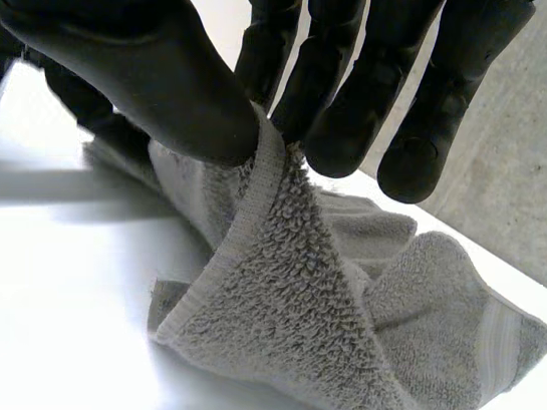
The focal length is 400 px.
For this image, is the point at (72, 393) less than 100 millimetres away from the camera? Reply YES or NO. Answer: NO.
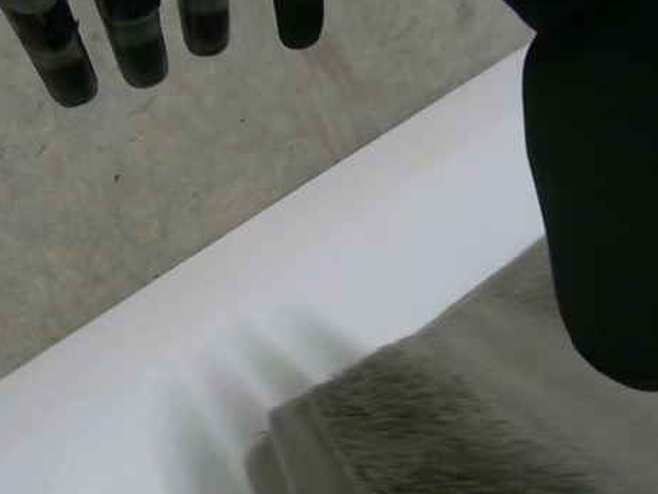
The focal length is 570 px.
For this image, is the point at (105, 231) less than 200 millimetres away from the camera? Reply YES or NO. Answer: NO.
